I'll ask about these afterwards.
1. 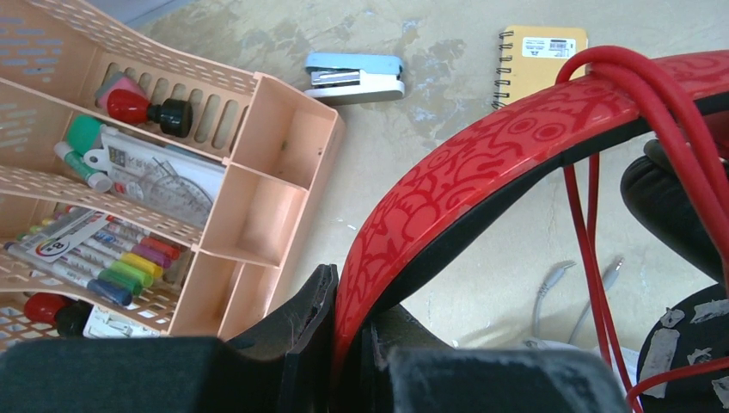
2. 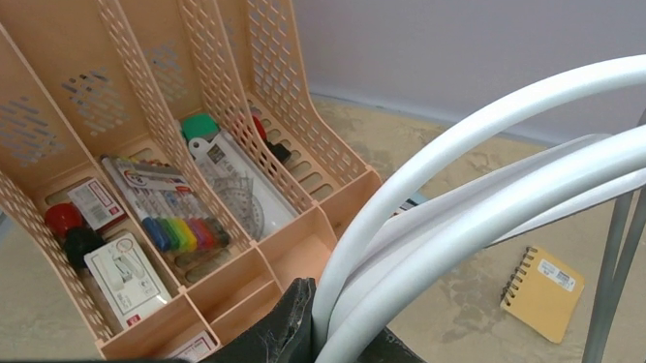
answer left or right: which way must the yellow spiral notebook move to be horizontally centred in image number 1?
Left.
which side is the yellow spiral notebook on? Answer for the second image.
Right.
